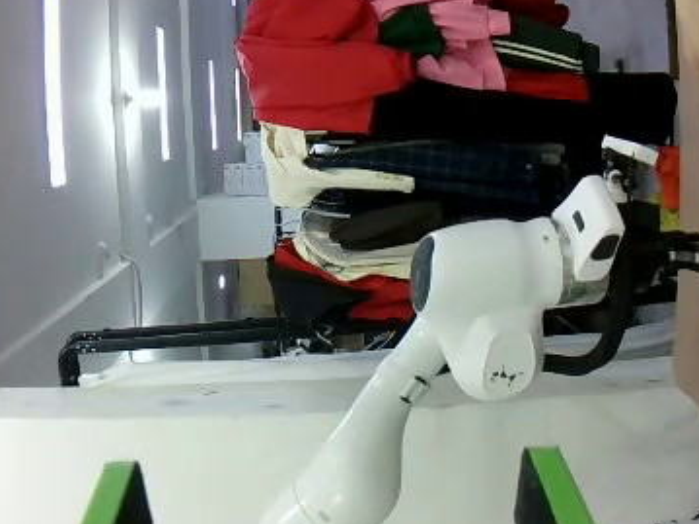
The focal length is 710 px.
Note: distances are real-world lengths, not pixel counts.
Distance between the spot at (x=257, y=246) and the spot at (x=158, y=112) please
Tell me briefly.
Close to 143 centimetres.
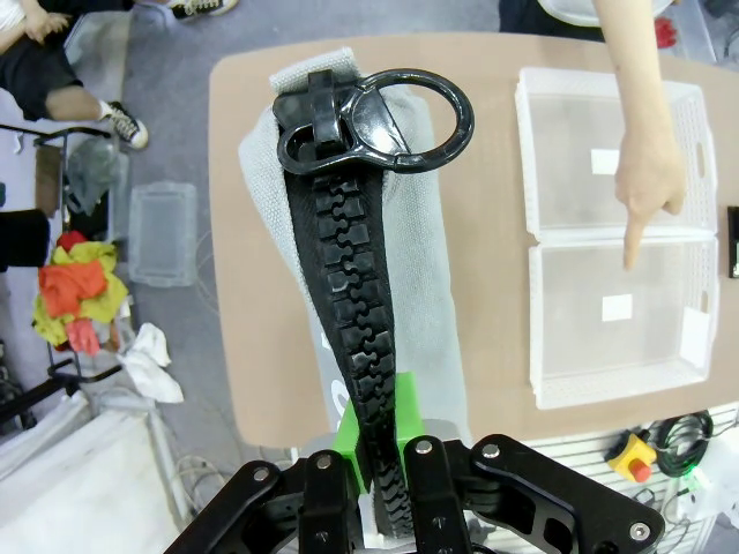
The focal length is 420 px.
Distance between the spot at (x=30, y=383) and the spot at (x=159, y=60) please
Tell me briefly.
Close to 178 centimetres.
